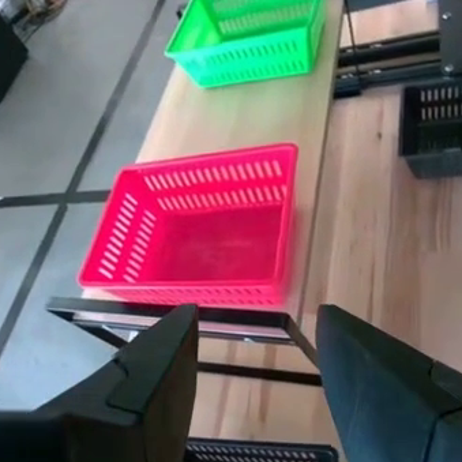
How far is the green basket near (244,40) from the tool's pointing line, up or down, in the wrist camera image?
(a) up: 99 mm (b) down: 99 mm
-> (a) up: 99 mm
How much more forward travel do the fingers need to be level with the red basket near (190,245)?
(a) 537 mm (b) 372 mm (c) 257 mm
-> (c) 257 mm
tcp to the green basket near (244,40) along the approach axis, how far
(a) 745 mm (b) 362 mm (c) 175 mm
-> (b) 362 mm
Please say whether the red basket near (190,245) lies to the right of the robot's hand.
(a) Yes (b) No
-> (b) No
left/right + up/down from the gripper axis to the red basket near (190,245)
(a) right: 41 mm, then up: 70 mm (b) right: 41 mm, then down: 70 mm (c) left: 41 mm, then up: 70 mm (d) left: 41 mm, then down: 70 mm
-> (d) left: 41 mm, then down: 70 mm
